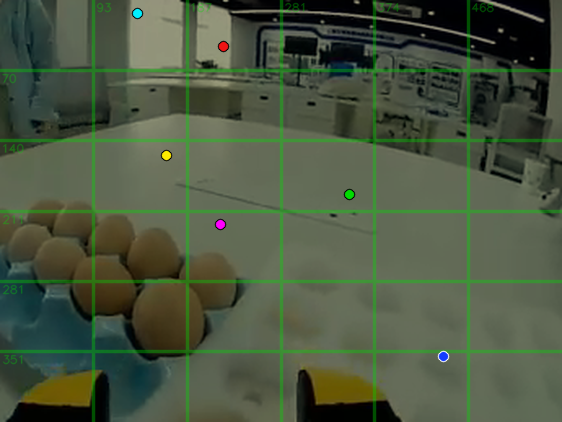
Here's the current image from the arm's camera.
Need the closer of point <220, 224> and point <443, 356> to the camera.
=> Point <443, 356>
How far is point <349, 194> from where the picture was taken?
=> 54.8 cm
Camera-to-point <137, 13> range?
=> 481.1 cm
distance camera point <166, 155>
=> 64.9 cm
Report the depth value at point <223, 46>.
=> 599.8 cm
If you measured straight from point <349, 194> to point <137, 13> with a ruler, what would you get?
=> 594.9 cm
